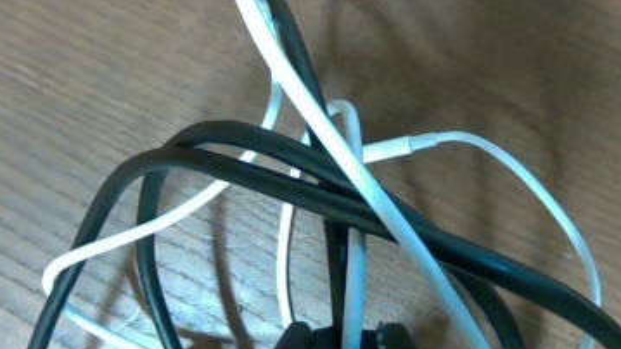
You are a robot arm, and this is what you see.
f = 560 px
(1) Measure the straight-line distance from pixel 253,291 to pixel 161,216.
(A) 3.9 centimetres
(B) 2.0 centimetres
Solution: A
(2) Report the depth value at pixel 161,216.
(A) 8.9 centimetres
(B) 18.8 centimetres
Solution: B
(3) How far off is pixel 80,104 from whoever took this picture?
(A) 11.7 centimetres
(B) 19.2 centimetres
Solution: B
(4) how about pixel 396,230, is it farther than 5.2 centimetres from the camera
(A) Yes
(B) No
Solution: A
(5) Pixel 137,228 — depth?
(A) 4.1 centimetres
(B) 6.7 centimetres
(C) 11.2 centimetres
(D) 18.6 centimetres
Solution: D
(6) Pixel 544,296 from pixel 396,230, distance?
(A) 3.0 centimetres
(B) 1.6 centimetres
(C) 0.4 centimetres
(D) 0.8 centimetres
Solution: A
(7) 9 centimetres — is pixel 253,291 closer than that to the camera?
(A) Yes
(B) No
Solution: B
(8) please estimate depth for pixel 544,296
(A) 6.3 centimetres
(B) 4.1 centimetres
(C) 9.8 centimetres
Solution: C
